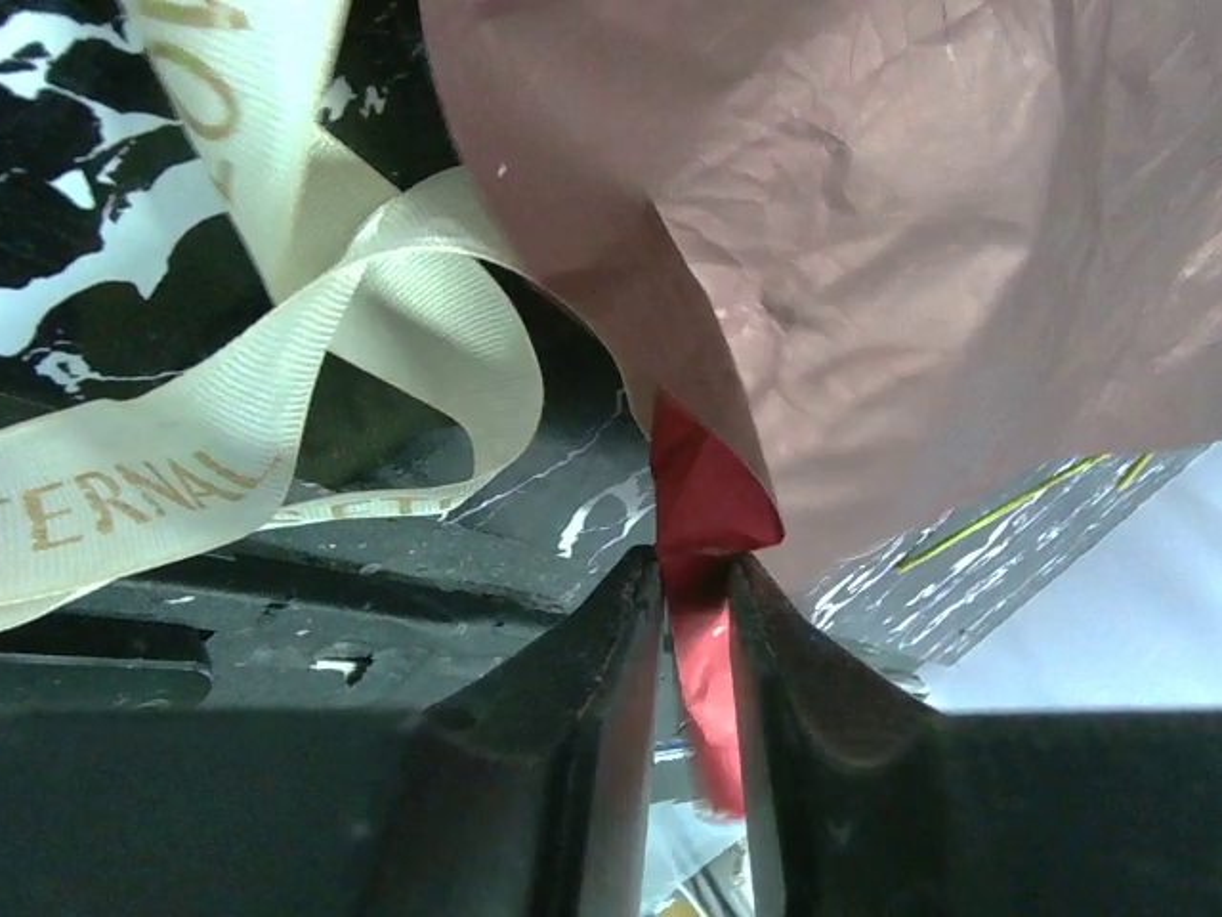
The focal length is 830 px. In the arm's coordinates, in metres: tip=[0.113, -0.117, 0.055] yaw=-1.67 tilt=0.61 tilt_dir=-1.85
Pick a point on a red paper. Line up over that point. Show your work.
Red paper: at (715, 505)
Spot straight below the gripper: (569, 405)
Offset right in the picture ≈ 0.006 m
Offset up in the picture ≈ 0.014 m, after correcting for the viewing angle (in raw pixels, the point is below the landing spot)
Picture right, in the arm's axes = (cos(yaw), sin(yaw)) = (cos(-1.67), sin(-1.67)) = (-0.099, -0.995)
Picture up, in the arm's axes = (-sin(yaw), cos(yaw)) = (0.995, -0.099)
Move = offset right · picture right + offset up · picture up = 0.006 · (-0.099, -0.995) + 0.014 · (0.995, -0.099) = (0.013, -0.007) m
Target = tip + move = (0.113, -0.117) + (0.013, -0.007) = (0.126, -0.124) m
Distance to move = √(0.013² + (-0.007)²) = 0.015 m
Lined up already (within 0.02 m)? 0.015 < 0.02, so yes
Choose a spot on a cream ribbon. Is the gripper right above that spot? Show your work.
Cream ribbon: at (102, 491)
Spot straight below the gripper: (569, 405)
Offset right in the picture ≈ -0.071 m
Offset up in the picture ≈ 0.037 m, after correcting for the viewing angle (in raw pixels, the point is below the landing spot)
Picture right, in the arm's axes = (cos(yaw), sin(yaw)) = (cos(-1.67), sin(-1.67)) = (-0.099, -0.995)
Picture up, in the arm's axes = (-sin(yaw), cos(yaw)) = (0.995, -0.099)
Move = offset right · picture right + offset up · picture up = -0.071 · (-0.099, -0.995) + 0.037 · (0.995, -0.099) = (0.044, 0.067) m
Target = tip + move = (0.113, -0.117) + (0.044, 0.067) = (0.157, -0.050) m
Distance to move = √(0.044² + 0.067²) = 0.080 m
Lined up (within 0.02 m)? 0.080 ≥ 0.02, so no
